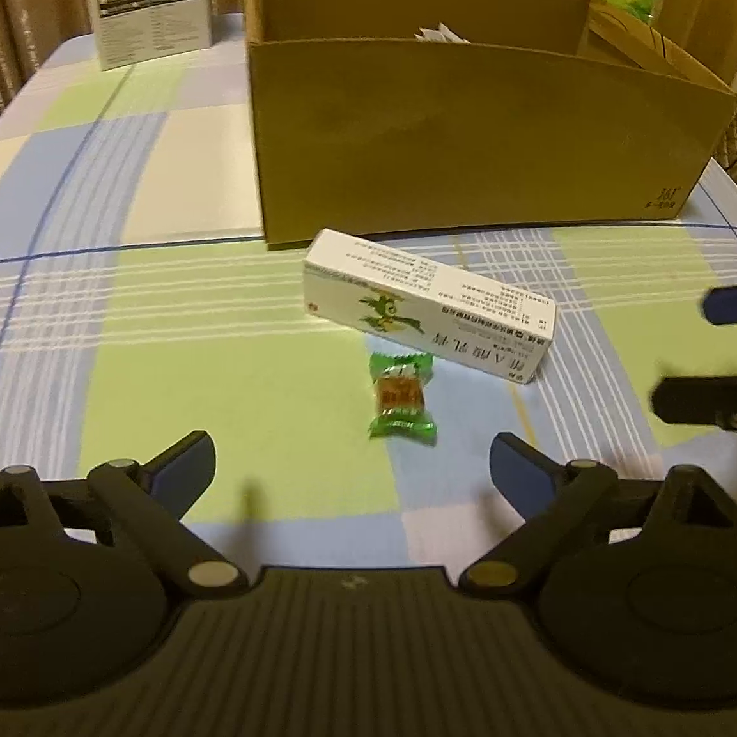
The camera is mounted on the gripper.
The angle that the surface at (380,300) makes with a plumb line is 5°.
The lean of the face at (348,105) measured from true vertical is 1°.
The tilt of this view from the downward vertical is 31°.
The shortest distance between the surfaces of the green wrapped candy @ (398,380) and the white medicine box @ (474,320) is 1 cm.
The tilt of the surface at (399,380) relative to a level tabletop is 7°.
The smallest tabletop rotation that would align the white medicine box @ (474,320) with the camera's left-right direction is 20°.
